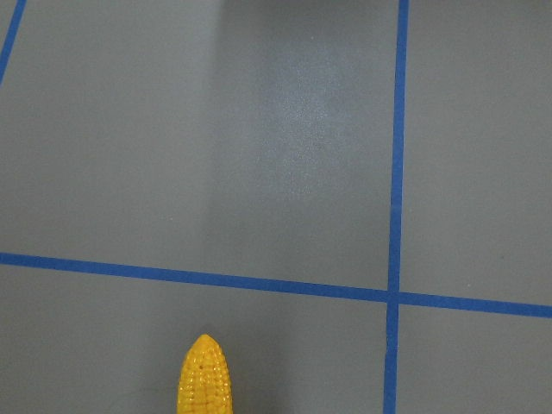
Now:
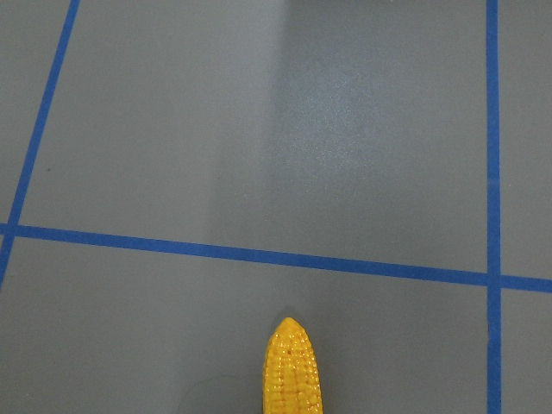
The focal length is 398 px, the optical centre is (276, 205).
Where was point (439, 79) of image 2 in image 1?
[351, 113]
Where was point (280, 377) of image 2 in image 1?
[191, 390]
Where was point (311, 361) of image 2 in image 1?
[223, 374]
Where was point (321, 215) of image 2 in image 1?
[241, 237]
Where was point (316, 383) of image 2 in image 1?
[226, 394]
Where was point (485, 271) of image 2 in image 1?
[385, 288]
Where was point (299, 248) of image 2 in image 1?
[220, 269]
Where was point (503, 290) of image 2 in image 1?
[400, 305]
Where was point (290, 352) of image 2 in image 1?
[201, 367]
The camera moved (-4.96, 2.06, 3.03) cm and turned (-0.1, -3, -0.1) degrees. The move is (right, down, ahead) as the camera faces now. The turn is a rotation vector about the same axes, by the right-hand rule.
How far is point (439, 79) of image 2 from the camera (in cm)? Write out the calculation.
Same point in image 1: (351, 113)
Lens distortion: small
With the camera's turn undone = (351, 113) rotated by (0.1, 3, 0.1) degrees = (373, 111)
Parallax in x = 373 - 439 = -66 px
Pixels from centre = 373 - 276 = 97 px
Depth = (focal length · move right - pixels from centre · move ahead) / parallax = (398 · (-4.96) - 97 · 3.03) / (-66) = (-1974.08 - 293.91) / (-66) = -2267.99 / (-66) = 34.4 cm
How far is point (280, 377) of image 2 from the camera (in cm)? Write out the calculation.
Same point in image 1: (191, 390)
Lens distortion: small
With the camera's turn undone = (191, 390) rotated by (0.1, 3, 0.1) degrees = (212, 387)
Parallax in x = 212 - 280 = -68 px
Pixels from centre = 212 - 276 = -64 px
Depth = (focal length · move right - pixels from centre · move ahead) / parallax = (398 · (-4.96) - (-64) · 3.03) / (-68) = (-1974.08 - (-193.92)) / (-68) = -1780.16 / (-68) = 26.2 cm
